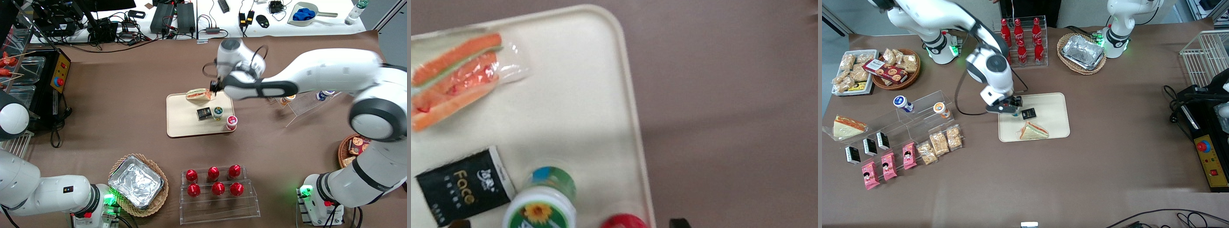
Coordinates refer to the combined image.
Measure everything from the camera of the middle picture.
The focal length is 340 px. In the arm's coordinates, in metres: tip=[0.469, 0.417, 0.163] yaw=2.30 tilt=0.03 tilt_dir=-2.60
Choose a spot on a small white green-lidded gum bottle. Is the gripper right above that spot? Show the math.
Small white green-lidded gum bottle: pixel (539, 218)
Going straight down, the gripper lands at: (584, 145)
Error right in the picture ≈ -0.034 m
Error up in the picture ≈ -0.042 m
Picture right, in the arm's axes = (cos(yaw), sin(yaw)) = (cos(2.30), sin(2.30)) = (-0.666, 0.746)
Picture up, in the arm's axes = (-sin(yaw), cos(yaw)) = (-0.746, -0.666)
Move = error right × picture right + error up × picture up = -0.034 × (-0.666, 0.746) + (-0.042) × (-0.746, -0.666) = (0.054, 0.003) m
New position = tip + move = (0.469, 0.417) + (0.054, 0.003) = (0.523, 0.420) m
Distance to move = √(0.054² + 0.003²) = 0.054 m
Lined up (within 0.02 m)? 0.054 ≥ 0.02, so no
